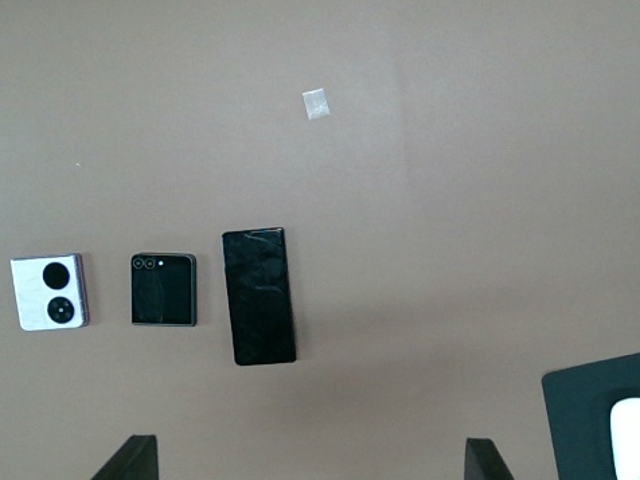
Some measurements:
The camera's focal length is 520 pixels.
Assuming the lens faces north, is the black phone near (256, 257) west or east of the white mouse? west
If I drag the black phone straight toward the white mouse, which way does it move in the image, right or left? right
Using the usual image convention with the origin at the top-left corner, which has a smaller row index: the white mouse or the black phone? the black phone
